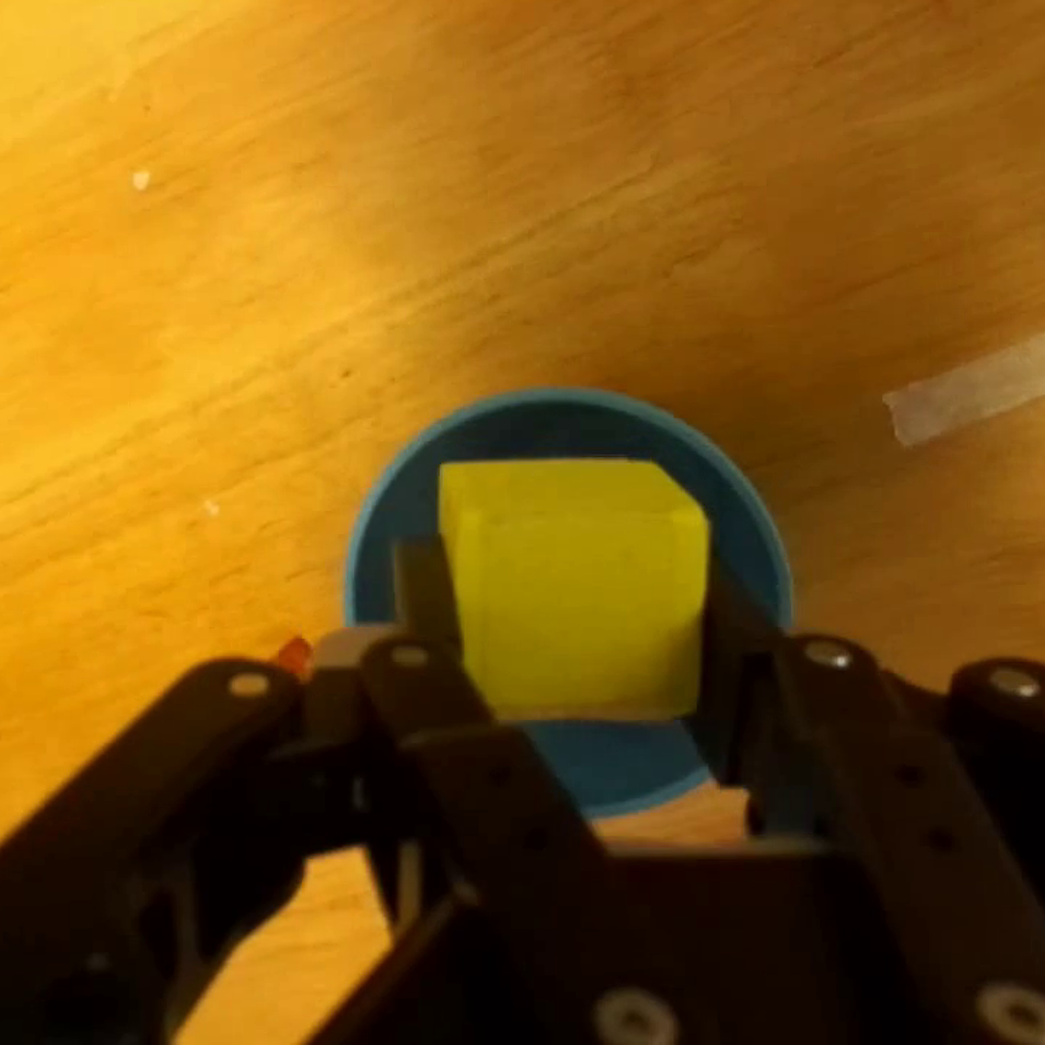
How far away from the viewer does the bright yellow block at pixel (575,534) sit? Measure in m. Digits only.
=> 0.144
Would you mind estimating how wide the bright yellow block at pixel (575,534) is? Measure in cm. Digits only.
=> 3.4
